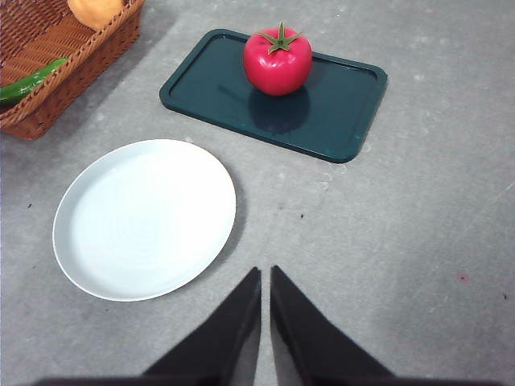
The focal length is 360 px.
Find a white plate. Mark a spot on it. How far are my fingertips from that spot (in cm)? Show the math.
Where the fingertips would meet: pixel (266, 278), depth ≈ 12.3 cm
White plate: pixel (146, 218), depth ≈ 38.0 cm
Ahead = object depth - fingertip depth = 38.0 - 12.3 = 25.7 cm
Right of the fingertips ≈ -12.4 cm
Down from the fingertips ≈ -0.2 cm
Straight-line distance = sqrt(ahead^2 + right^2 + down^2) = sqrt(25.7^2 + (-12.4)^2 + (-0.2)^2) = 28.5 cm
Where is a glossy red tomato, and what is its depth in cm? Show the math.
Location: (278, 61)
Edges: (245, 74), (311, 47)
Size in the image = sqrt((311 - 245)^2 + (74 - 47)^2) = 71 px
Physical size ≈ 8.2 cm
Distance from the camera = focal length * physical size / size in the image = 360 * 8.2 / 71 = 41.6 cm
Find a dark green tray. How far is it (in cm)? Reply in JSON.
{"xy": [338, 105], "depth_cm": 44.9}
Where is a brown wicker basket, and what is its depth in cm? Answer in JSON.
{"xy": [56, 48], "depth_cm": 53.0}
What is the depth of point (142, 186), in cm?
40.1
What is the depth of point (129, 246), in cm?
36.5
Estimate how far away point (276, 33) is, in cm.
42.7
